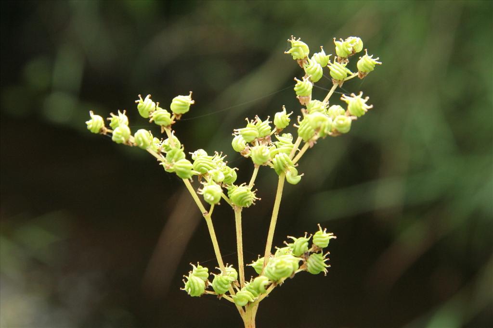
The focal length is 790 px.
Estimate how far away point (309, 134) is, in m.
0.13
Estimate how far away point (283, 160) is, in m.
0.13
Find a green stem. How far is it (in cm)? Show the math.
Position in the image: (273, 220)
Opposite edges: (263, 273), (282, 173)
Size in pixels = √((282 − 263)² + (273 − 173)²) = 102 px
Actual size ≈ 1.7 cm
Depth = focal length × actual size ÷ size in pixels = 790 × 1.7 ÷ 102 = 13.2 cm
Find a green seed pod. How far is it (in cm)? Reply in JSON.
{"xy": [241, 196], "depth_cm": 13.2}
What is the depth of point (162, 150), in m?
0.13
